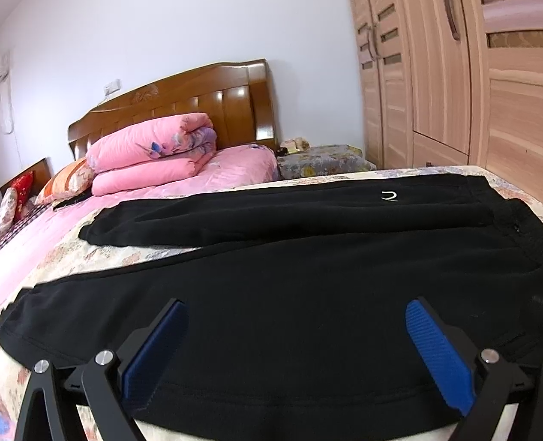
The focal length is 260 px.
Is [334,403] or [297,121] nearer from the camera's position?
[334,403]

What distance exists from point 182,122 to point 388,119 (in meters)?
0.999

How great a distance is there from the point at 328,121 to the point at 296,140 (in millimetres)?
260

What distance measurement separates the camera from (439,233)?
0.291 metres

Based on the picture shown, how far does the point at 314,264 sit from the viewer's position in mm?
281

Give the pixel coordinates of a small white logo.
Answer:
[391,198]

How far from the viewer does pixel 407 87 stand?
2.843 ft

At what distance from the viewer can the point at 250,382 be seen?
17.0 cm

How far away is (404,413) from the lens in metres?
0.124

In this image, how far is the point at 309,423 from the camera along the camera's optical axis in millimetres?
134

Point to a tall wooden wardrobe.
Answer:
[513,73]

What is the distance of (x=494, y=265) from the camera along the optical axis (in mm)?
213

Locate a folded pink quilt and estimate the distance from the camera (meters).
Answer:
[154,151], 1.141 meters

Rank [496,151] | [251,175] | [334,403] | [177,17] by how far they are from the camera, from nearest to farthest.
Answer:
1. [334,403]
2. [496,151]
3. [251,175]
4. [177,17]

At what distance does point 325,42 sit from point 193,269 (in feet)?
5.651

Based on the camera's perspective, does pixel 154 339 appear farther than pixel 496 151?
No

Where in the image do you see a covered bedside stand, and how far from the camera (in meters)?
(324, 159), 1.440 meters

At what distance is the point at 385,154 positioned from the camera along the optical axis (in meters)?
1.300

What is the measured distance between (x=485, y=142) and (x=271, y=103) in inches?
54.22

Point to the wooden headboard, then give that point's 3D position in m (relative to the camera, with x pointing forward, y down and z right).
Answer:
(196, 100), at (1.571, -0.788, -0.504)

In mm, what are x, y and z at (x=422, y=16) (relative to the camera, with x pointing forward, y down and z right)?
(576, -698, 479)

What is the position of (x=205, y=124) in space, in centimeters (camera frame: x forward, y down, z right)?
(142.9, -55.4, -38.6)
